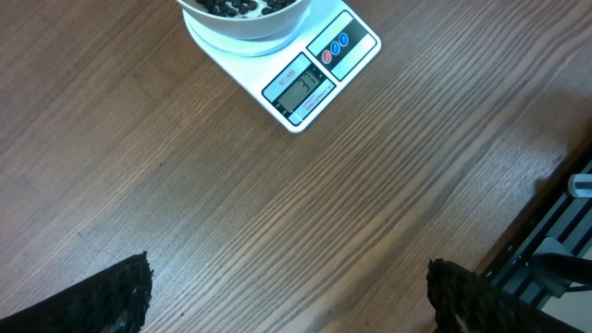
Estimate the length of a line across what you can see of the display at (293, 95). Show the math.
Real size ≈ 4.9 cm
Edge pixels: (283, 107), (314, 75)
Apparent size = √((314 - 283)² + (107 - 75)²) = 45 px
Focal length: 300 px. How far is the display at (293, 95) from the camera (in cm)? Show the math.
Distance from the camera = focal length · real size / apparent size = 300 · 4.9 / 45 = 32.7 cm
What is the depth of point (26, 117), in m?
0.335
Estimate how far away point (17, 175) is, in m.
0.329
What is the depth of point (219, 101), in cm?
34.2
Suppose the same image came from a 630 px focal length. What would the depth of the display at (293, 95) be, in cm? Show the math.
Distance from the camera = focal length · real size / apparent size = 630 · 4.9 / 45 = 68.6 cm
